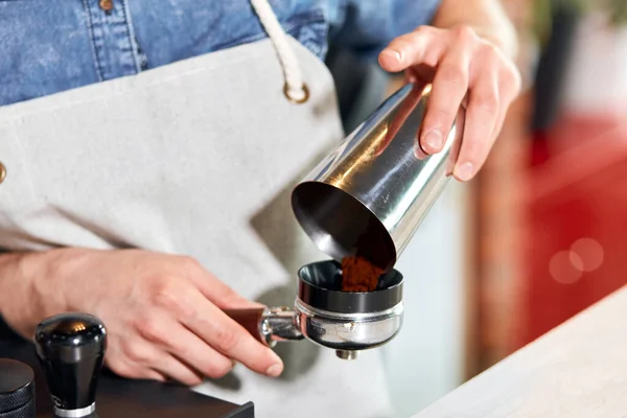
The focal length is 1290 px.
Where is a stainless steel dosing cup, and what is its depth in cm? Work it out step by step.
Pixel: (377, 182)
Edges: (323, 251), (430, 86)
Size in pixels = √((430 − 323)² + (251 − 86)²) = 197 px
Real size ≈ 12.5 cm
Distance = focal length × real size ÷ size in pixels = 1290 × 12.5 ÷ 197 = 81.9 cm
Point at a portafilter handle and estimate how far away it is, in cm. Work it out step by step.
Pixel: (268, 323)
Edges: (223, 310), (302, 334)
Size in pixels = √((302 − 223)² + (334 − 310)²) = 83 px
Real size ≈ 5.5 cm
Distance = focal length × real size ÷ size in pixels = 1290 × 5.5 ÷ 83 = 85.5 cm
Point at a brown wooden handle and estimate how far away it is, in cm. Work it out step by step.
Pixel: (249, 320)
Edges: (223, 309), (266, 342)
Size in pixels = √((266 − 223)² + (342 − 309)²) = 54 px
Real size ≈ 3.7 cm
Distance = focal length × real size ÷ size in pixels = 1290 × 3.7 ÷ 54 = 88.4 cm
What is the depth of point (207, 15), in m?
0.980
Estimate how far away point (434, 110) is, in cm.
83.9
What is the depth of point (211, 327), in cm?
86.5
